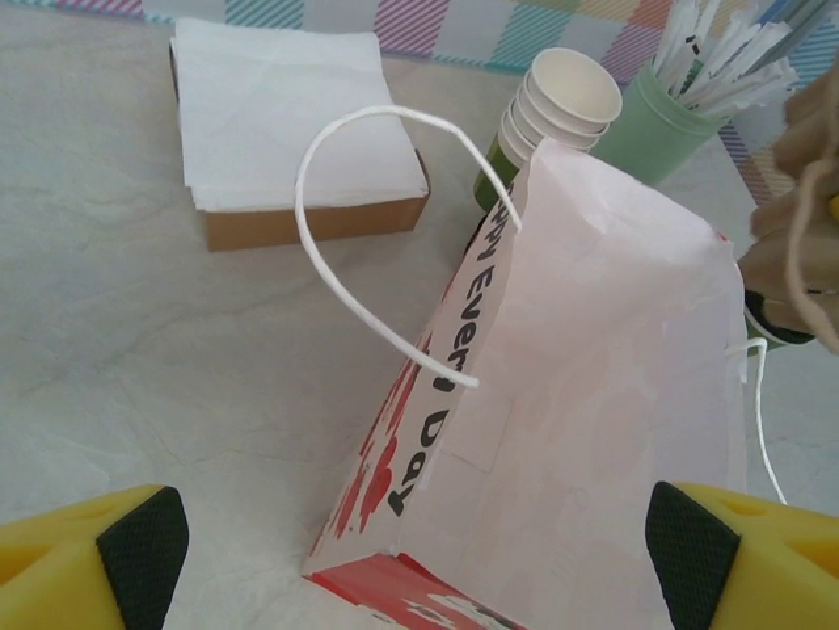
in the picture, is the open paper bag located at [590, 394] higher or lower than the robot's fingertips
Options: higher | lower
higher
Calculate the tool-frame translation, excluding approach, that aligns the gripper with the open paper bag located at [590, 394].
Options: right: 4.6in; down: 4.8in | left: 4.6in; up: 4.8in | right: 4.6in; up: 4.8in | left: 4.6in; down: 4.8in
right: 4.6in; down: 4.8in
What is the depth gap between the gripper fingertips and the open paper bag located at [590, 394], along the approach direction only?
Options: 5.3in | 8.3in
8.3in
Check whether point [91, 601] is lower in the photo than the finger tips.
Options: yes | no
yes
